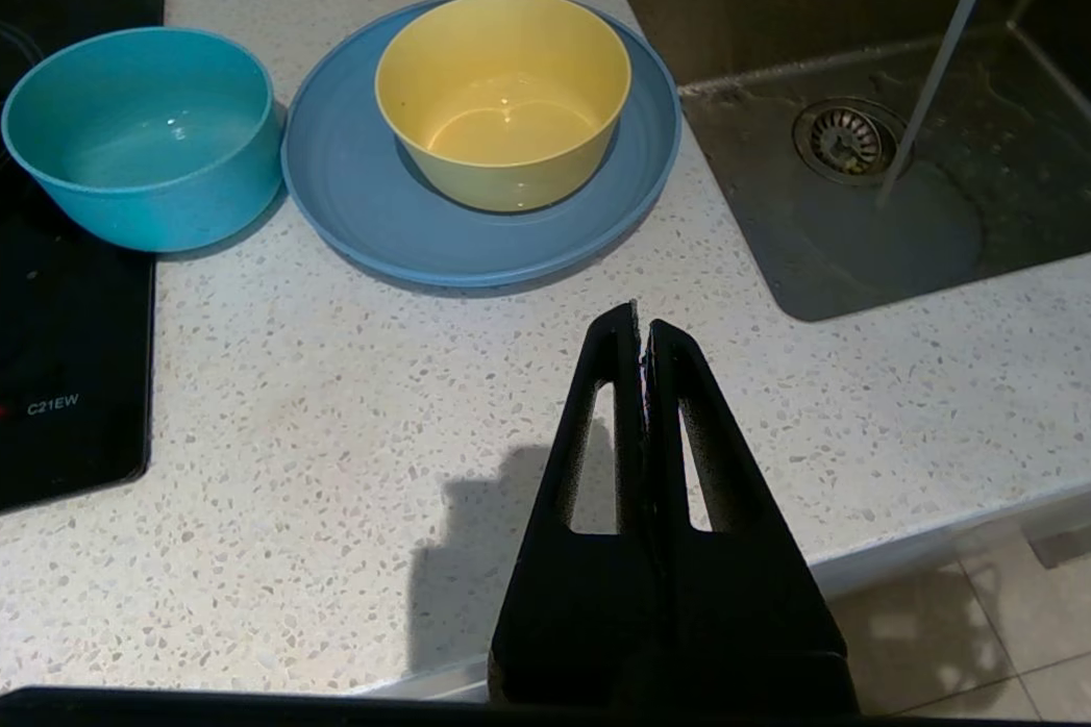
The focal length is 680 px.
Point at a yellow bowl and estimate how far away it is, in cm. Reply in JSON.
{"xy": [504, 96], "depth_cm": 36.4}
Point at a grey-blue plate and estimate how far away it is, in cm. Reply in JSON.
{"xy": [360, 201], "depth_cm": 33.0}
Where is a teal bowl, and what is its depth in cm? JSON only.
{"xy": [143, 138], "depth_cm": 35.3}
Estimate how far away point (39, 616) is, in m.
0.253
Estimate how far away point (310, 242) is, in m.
0.335
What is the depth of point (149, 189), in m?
0.278
